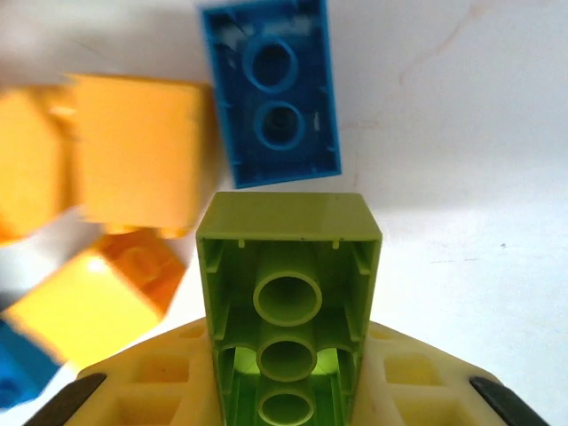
Where along the depth axis is point (167, 235), counting from the camera? Give it in m.

0.101 m

I'd like to know the distance between point (261, 226) and the upturned blue brick seen at (271, 102). Give it in m.

0.047 m

Judging by depth only, is point (562, 109) nearer to the viewer than the upturned blue brick seen at (271, 102)? Write 1 for yes and 0 for no.

0

